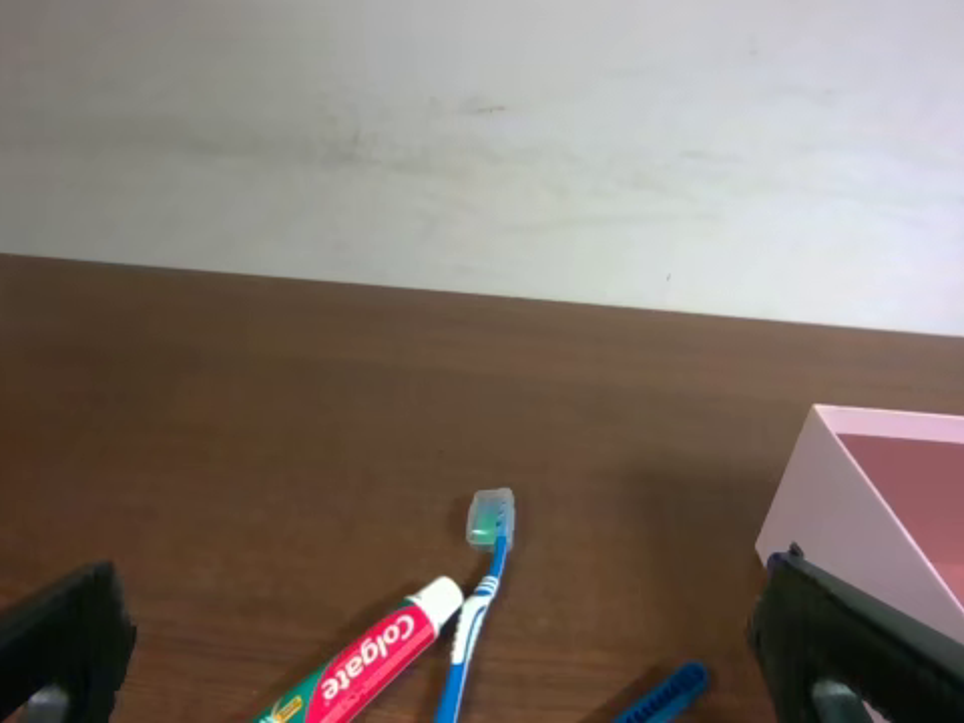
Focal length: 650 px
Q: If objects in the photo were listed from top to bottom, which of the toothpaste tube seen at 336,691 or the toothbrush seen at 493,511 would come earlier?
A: the toothbrush
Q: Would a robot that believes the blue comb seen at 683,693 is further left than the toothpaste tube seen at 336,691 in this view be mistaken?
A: yes
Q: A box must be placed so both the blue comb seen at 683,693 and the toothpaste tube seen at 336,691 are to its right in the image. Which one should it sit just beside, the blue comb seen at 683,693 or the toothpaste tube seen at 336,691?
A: the toothpaste tube
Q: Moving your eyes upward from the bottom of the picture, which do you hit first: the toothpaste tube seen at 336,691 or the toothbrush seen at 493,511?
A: the toothpaste tube
